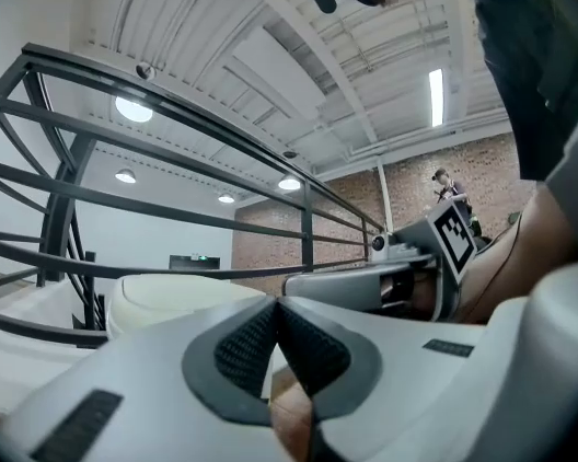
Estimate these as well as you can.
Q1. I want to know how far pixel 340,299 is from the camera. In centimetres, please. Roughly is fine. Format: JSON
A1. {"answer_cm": 12}

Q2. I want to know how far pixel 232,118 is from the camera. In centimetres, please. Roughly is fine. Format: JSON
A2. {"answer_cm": 281}

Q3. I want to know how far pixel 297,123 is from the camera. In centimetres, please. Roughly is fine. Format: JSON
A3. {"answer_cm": 331}

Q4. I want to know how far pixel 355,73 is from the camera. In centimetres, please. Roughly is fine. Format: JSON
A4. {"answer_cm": 198}

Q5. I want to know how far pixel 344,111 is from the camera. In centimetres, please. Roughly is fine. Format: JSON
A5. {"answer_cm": 285}

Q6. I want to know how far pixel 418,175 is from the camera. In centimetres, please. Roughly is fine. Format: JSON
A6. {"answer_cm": 328}

